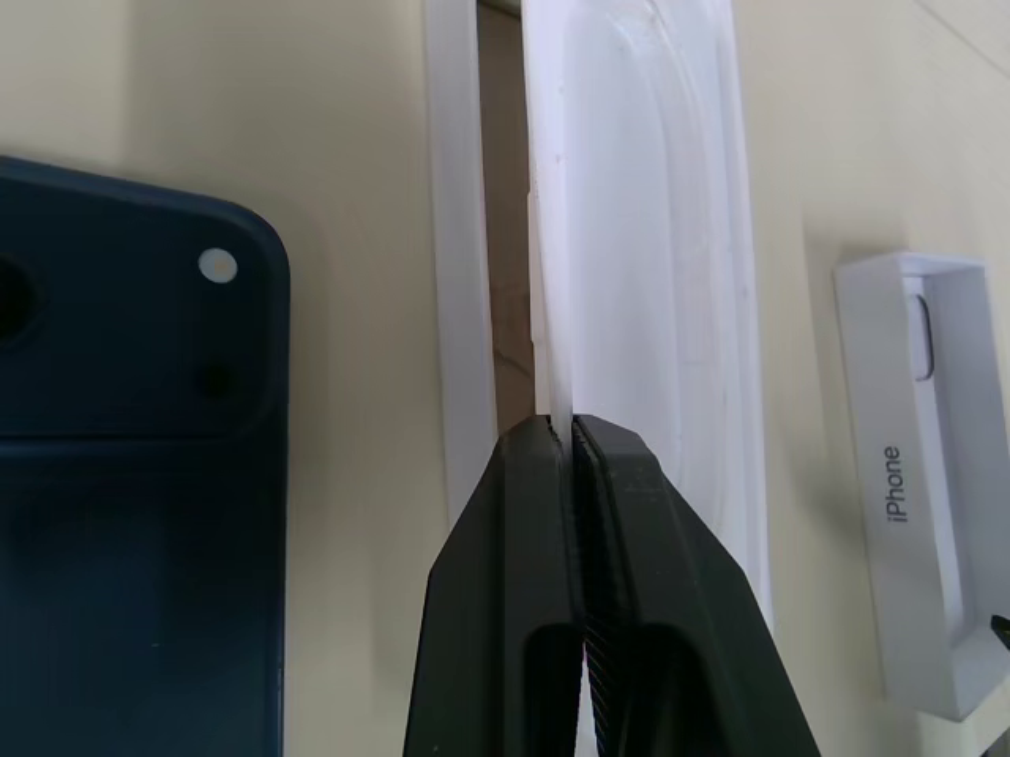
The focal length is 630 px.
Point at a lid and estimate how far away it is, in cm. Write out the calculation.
Pixel: (925, 522)
Opposite edges: (906, 253), (965, 719)
Apparent span = sqrt((965 - 906)**2 + (719 - 253)**2) = 470 px
True span ~ 18.5 cm
Depth = focal length * true span / apparent span = 630 * 18.5 / 470 = 24.8 cm
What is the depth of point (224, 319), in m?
0.11
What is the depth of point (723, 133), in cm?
17.8
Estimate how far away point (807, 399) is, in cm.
22.8
